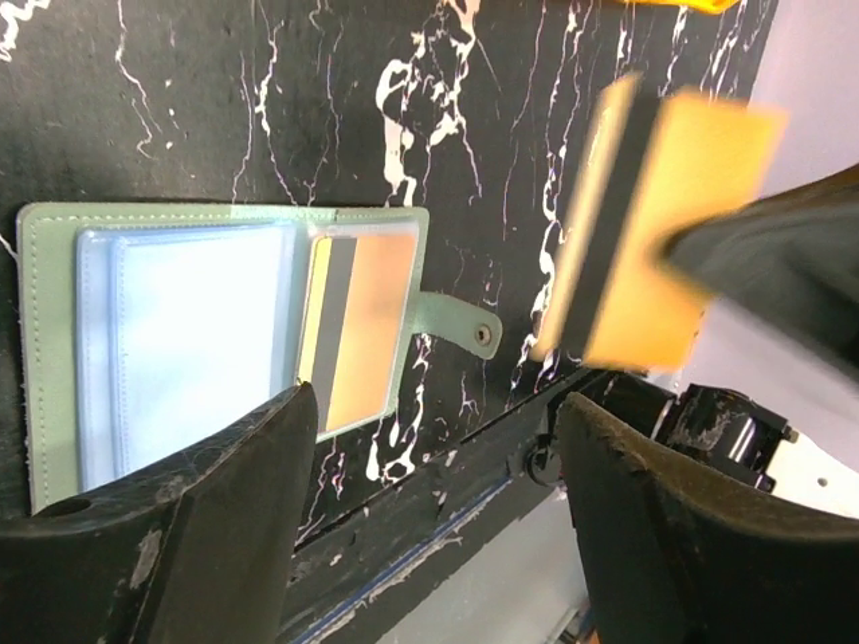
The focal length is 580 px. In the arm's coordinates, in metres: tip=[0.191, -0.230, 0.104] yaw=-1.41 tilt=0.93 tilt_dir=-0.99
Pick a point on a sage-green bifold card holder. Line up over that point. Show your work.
Sage-green bifold card holder: pixel (197, 305)
Going straight down, the gripper lands at: (250, 302)
Error right in the image ≈ -0.018 m
Error up in the image ≈ 0.008 m
Image right, in the arm's axes = (cos(yaw), sin(yaw)) = (cos(-1.41), sin(-1.41)) = (0.160, -0.987)
Image up, in the arm's axes = (-sin(yaw), cos(yaw)) = (0.987, 0.160)
Move = error right × image right + error up × image up = -0.018 × (0.160, -0.987) + 0.008 × (0.987, 0.160) = (0.005, 0.019) m
Target = tip + move = (0.191, -0.230) + (0.005, 0.019) = (0.196, -0.211) m
Length of the move = √(0.005² + 0.019²) = 0.01965 m
Lined up before moving (within 0.02 m)? 0.01965 < 0.02, so yes
